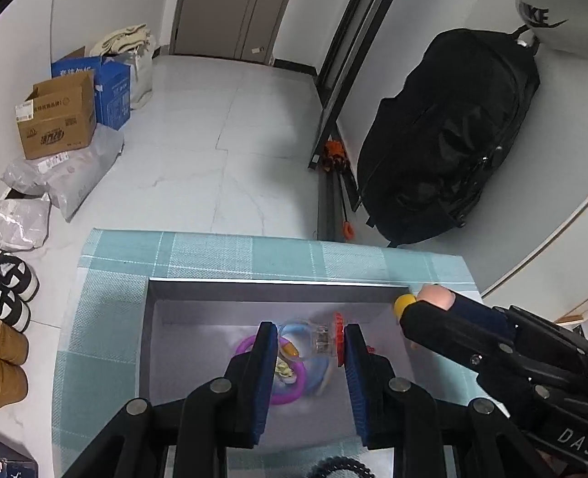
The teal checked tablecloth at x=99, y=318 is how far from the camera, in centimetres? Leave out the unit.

17.1

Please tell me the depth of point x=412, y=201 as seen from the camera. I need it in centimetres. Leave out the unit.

46.0

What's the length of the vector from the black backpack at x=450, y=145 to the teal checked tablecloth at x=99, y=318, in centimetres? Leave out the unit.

47.9

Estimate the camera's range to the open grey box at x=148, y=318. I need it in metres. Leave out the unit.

0.141

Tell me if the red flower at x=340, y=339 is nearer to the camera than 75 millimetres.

No

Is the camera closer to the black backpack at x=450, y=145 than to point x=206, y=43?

Yes

